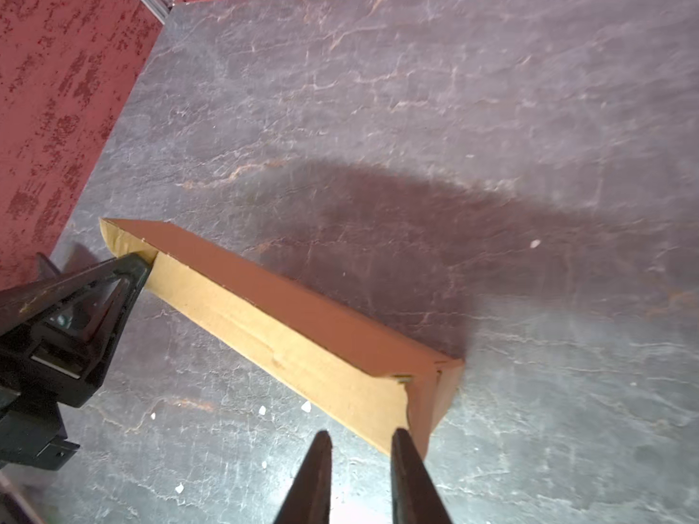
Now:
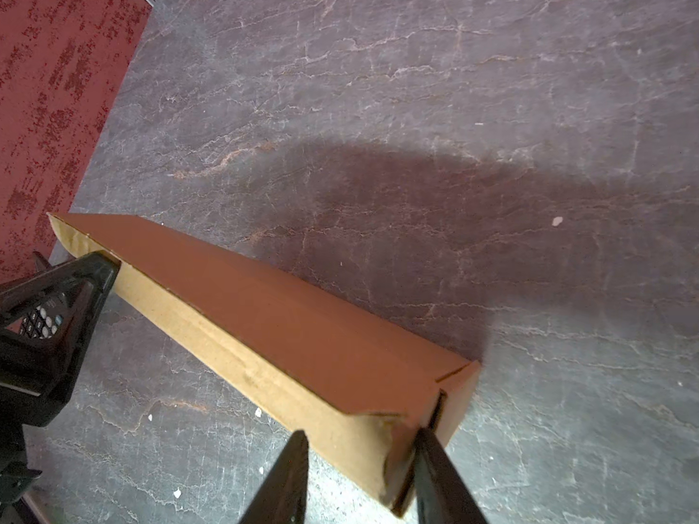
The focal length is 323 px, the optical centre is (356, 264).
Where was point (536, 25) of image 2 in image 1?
[520, 74]
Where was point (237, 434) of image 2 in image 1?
[241, 430]
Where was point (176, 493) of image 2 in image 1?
[178, 488]
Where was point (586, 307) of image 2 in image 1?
[558, 318]
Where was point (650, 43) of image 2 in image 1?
[612, 98]
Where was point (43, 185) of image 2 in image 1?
[45, 187]
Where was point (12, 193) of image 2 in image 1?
[15, 193]
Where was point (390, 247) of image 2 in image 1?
[389, 261]
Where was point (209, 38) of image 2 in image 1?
[220, 59]
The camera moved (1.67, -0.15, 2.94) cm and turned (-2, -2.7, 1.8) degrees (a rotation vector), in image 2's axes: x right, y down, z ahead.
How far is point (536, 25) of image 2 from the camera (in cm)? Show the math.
Same point in image 1: (520, 74)
Lens distortion: small, but non-square pixels can throw off triangulation
Estimated depth ≈ 26.8 cm
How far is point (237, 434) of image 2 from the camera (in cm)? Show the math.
Same point in image 1: (241, 430)
Lens distortion: small, but non-square pixels can throw off triangulation
Estimated depth ≈ 29.7 cm
